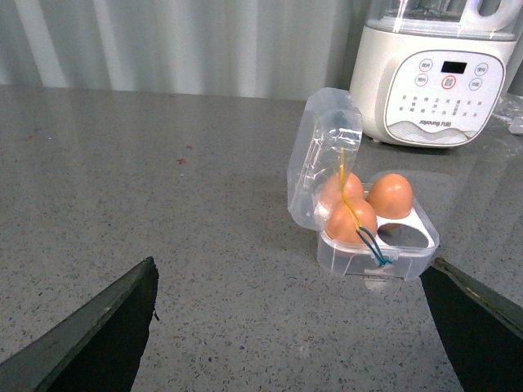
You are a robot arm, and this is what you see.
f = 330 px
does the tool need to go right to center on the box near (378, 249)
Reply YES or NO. YES
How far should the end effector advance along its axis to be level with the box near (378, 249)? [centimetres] 12.0
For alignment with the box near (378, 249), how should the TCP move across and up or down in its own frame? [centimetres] right by 8.1, down by 8.7
